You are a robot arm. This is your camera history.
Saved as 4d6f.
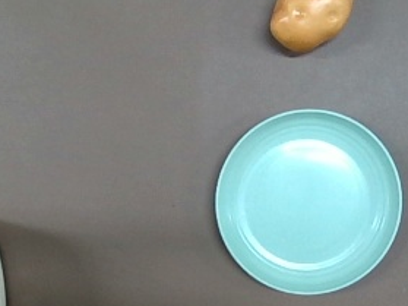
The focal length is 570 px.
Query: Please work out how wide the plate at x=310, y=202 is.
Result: 7.9 in
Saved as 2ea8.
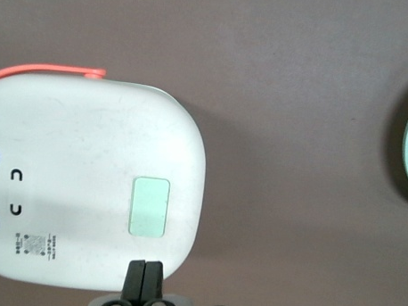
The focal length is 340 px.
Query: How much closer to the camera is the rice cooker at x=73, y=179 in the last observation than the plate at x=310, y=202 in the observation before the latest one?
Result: 14.9 in
